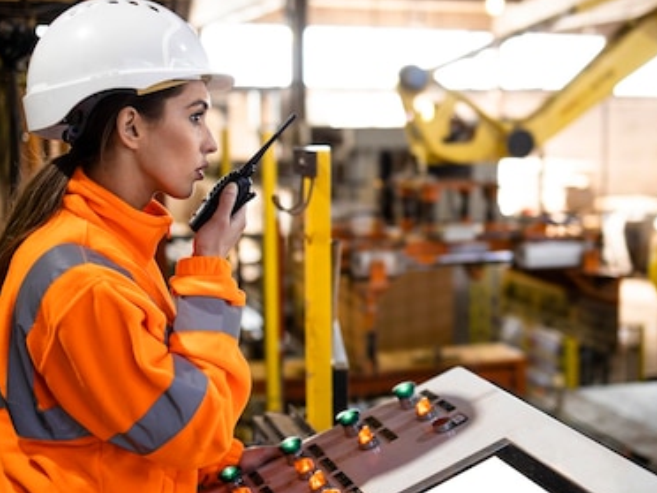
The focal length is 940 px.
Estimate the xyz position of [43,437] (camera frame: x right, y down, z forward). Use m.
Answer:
(-0.57, 0.39, 1.98)

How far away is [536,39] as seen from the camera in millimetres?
17143

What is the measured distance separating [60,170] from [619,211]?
1504cm

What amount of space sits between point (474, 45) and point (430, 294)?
37.5 ft

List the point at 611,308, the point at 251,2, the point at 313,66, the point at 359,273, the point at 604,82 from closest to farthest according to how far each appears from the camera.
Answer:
1. the point at 604,82
2. the point at 359,273
3. the point at 611,308
4. the point at 251,2
5. the point at 313,66

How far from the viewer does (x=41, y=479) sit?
6.47ft

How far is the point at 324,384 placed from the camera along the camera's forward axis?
324 centimetres

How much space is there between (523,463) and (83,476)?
3.17 ft

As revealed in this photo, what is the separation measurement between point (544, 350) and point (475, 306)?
3.00 feet

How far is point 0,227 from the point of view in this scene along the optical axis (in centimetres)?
225

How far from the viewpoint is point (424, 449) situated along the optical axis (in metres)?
2.37

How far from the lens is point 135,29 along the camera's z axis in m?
2.10

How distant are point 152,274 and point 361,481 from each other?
720 mm

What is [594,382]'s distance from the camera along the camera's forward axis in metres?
8.65

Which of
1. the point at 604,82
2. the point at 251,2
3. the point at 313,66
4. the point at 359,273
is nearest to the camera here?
the point at 604,82

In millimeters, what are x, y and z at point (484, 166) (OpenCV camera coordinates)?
(1274, -649, 7585)

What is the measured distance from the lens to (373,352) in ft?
22.5

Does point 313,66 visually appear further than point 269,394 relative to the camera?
Yes

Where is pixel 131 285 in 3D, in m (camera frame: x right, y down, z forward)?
(-0.38, 0.08, 1.89)

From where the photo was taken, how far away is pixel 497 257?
7.17 meters

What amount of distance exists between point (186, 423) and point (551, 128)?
385 centimetres

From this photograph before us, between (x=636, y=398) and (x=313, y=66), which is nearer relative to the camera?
(x=636, y=398)

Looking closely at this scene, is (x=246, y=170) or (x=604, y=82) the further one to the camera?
(x=604, y=82)
